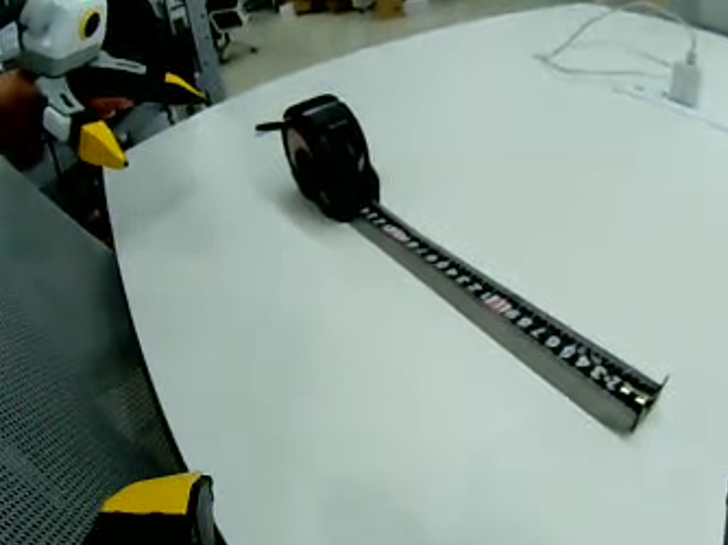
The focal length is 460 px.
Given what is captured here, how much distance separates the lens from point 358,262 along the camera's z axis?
306mm

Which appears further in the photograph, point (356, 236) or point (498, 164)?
point (498, 164)

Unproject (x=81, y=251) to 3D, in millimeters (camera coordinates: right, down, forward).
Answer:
(-261, -15, 365)

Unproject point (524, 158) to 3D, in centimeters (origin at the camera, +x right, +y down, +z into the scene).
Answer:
(13.5, -9.9, 37.0)

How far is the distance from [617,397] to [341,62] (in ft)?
2.050

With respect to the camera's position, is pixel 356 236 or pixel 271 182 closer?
pixel 356 236

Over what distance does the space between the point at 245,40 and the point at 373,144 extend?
13.391 feet

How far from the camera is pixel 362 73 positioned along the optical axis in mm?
593

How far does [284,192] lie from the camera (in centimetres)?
39.0

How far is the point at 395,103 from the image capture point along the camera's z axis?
0.492 m

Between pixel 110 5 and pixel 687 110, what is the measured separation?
3.994 ft

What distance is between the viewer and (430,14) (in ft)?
11.126

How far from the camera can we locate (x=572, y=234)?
0.289 meters

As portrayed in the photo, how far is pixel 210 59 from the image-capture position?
101.8 centimetres

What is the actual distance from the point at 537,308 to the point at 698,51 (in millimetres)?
703

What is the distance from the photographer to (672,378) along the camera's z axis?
19.5 cm

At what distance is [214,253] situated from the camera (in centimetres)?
34.2

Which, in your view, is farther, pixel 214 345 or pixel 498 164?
pixel 498 164

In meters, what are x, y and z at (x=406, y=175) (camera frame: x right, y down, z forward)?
(0.034, -0.080, 0.374)

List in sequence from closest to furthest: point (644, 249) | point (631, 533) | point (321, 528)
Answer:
1. point (631, 533)
2. point (321, 528)
3. point (644, 249)

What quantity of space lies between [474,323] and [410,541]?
12.5 centimetres

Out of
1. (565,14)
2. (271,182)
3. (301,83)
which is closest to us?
(271,182)

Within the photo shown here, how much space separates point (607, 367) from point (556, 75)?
447mm
